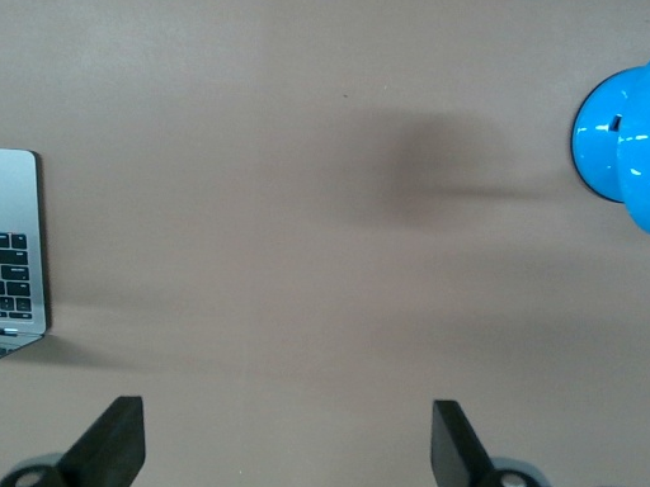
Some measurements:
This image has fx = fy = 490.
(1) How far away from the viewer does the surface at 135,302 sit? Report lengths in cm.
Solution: 55.9 cm.
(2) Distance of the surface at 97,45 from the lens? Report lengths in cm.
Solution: 49.6 cm.
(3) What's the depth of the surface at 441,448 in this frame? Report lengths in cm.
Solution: 13.9 cm.
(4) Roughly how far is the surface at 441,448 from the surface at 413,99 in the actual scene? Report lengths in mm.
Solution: 424 mm.
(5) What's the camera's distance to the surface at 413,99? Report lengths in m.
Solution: 0.504 m.
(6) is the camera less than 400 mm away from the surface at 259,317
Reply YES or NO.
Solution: NO.
